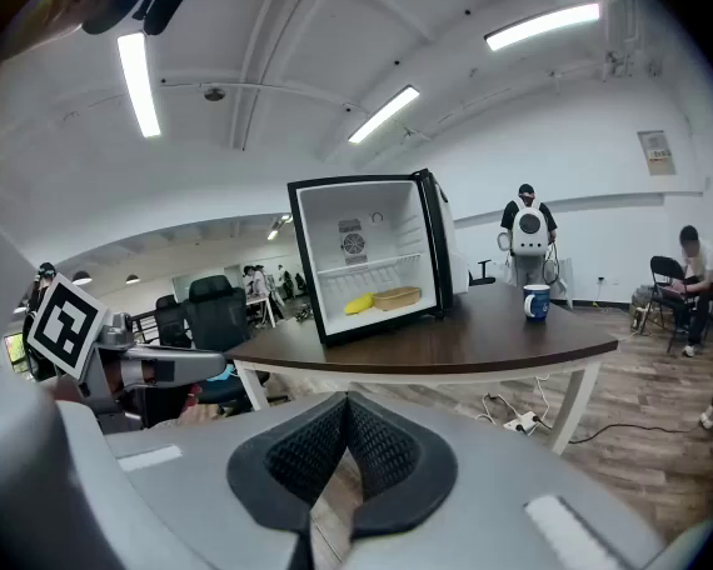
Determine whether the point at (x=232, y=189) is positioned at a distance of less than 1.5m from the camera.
nope
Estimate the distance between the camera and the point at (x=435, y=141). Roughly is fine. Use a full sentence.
The distance between the camera and the point at (x=435, y=141) comes out to 3.0m.
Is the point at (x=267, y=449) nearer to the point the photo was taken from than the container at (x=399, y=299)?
yep
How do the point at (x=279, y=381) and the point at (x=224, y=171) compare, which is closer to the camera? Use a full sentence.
Between the point at (x=279, y=381) and the point at (x=224, y=171), the one that comes first in depth is the point at (x=279, y=381).
